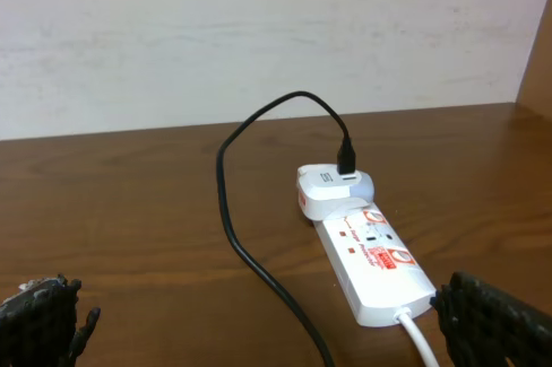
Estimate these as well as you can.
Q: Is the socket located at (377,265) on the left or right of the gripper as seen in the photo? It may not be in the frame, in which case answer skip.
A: Right
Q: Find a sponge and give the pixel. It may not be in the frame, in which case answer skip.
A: skip
